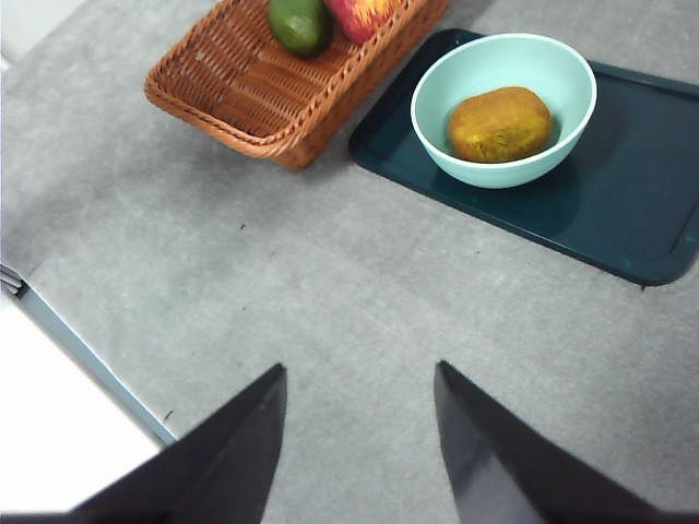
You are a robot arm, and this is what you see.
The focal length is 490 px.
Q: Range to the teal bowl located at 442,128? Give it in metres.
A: 0.373 metres
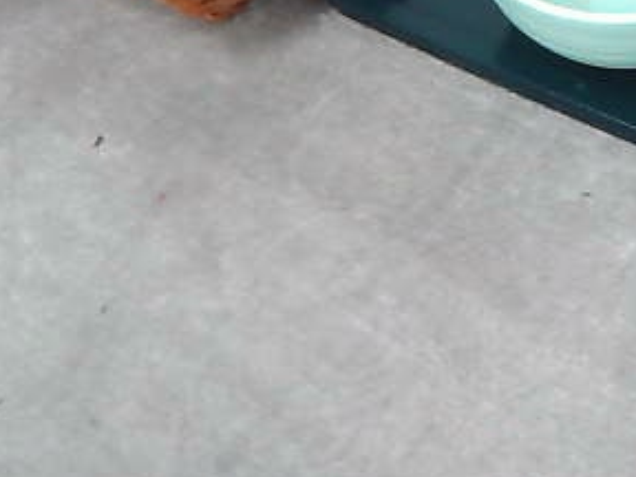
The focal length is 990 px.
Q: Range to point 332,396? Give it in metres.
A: 0.333 metres
